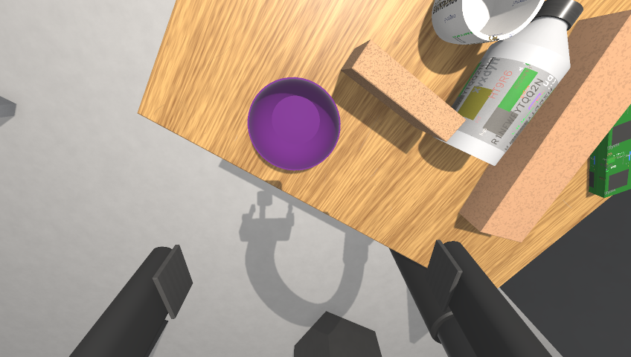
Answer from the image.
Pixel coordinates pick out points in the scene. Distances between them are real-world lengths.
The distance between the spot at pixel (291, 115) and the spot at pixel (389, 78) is 11.2 centimeters.
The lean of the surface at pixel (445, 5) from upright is 3 deg.
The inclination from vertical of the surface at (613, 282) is 0 deg.
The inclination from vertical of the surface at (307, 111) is 90 deg.
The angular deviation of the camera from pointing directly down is 23 deg.
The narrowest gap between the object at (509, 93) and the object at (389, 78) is 0.7 centimeters.
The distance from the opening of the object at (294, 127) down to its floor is 3.6 centimeters.
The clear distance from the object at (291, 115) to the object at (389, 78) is 2.5 centimeters.
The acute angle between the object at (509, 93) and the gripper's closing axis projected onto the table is 66 deg.
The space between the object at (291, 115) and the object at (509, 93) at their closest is 10.2 centimeters.
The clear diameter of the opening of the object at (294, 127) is 8.7 centimeters.
